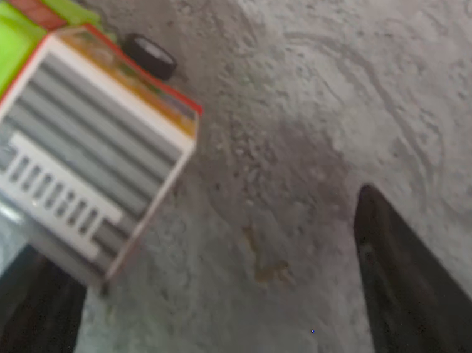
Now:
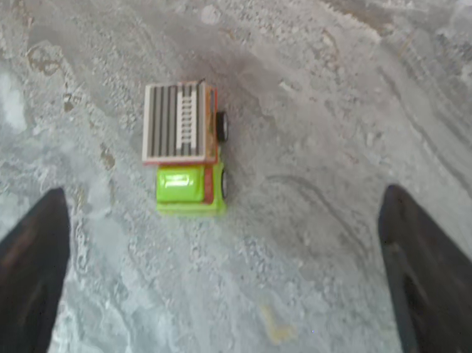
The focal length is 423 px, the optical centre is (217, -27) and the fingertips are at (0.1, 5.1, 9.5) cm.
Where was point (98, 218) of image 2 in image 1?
out of view
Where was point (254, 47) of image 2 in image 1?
out of view
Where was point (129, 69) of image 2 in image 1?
out of view
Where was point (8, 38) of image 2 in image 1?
out of view
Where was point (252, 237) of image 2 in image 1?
[245, 128]
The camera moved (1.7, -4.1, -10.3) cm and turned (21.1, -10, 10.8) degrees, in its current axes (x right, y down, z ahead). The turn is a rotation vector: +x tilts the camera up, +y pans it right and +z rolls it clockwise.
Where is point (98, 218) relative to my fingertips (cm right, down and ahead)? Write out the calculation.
In image 1: out of view, so can't triangulate
Estimated depth ≈ 19.7 cm
Right of the camera ≈ -5.6 cm
Down from the camera ≈ 10.7 cm
From the fingertips = (right, down, depth) − fingertips = (-5.6, 10.7, 19.7) − (0.1, 5.1, 9.5) = (-5.7, 5.6, 10.2) cm
Is that point where the fingertips would close? no
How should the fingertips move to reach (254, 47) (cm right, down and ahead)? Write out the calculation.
In image 1: out of view, so can't triangulate
Estimated depth ≈ 21.5 cm
Right of the camera ≈ 1.9 cm
Down from the camera ≈ 3.5 cm
From the fingertips = (right, down, depth) − fingertips = (1.9, 3.5, 21.5) − (0.1, 5.1, 9.5) = (1.8, -1.6, 12.0) cm
Is that point where the fingertips would close? no
